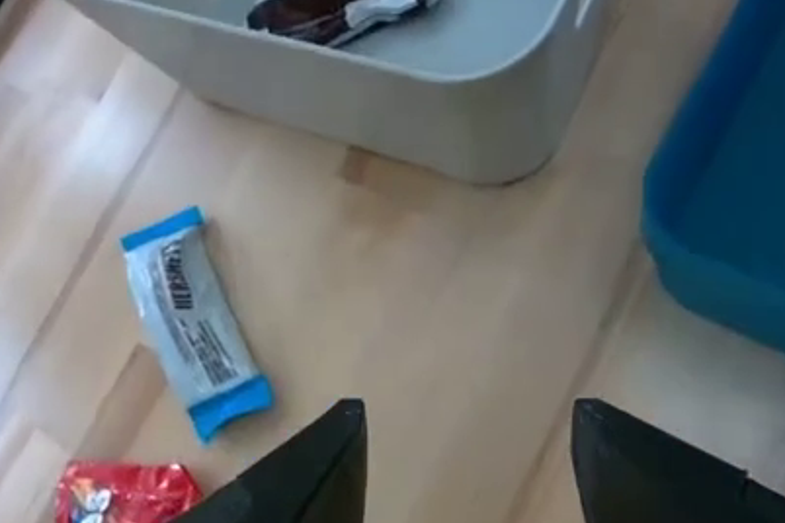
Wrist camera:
> Closer to the TCP: the red packet @ column 120, row 504 or the loose blue-and-white bar @ column 196, row 350? Return JSON.
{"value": "loose blue-and-white bar"}
